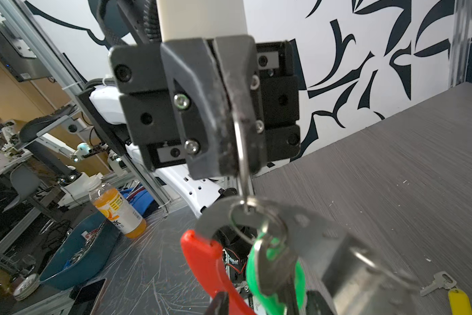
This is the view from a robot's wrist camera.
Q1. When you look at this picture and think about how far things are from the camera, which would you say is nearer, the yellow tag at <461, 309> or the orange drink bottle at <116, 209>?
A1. the yellow tag

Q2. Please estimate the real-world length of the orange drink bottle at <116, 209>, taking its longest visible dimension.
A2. 17.1 centimeters

